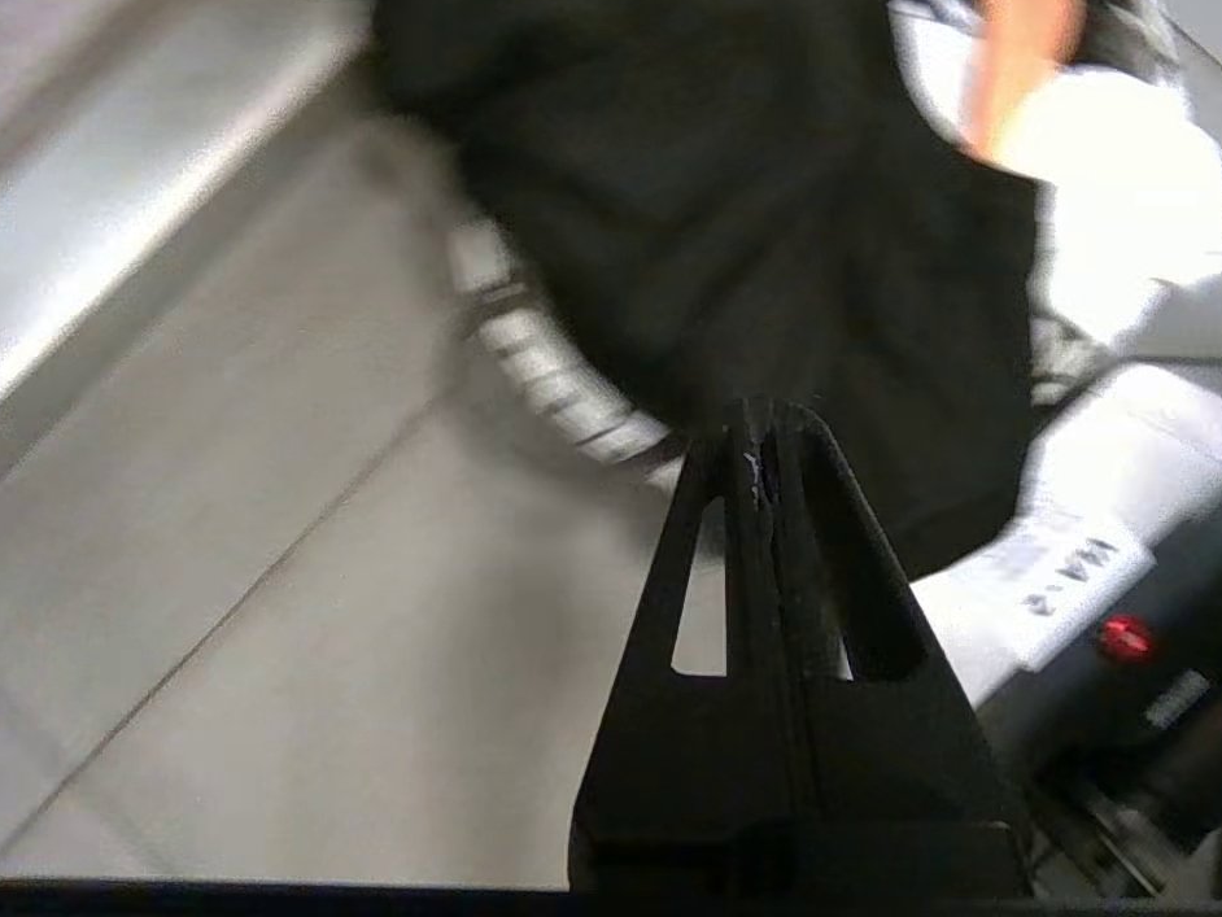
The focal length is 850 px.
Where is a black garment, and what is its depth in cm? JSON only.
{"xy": [776, 247], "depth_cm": 38.8}
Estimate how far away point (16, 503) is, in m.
0.758
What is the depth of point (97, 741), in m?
0.767
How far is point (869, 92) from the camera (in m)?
0.421
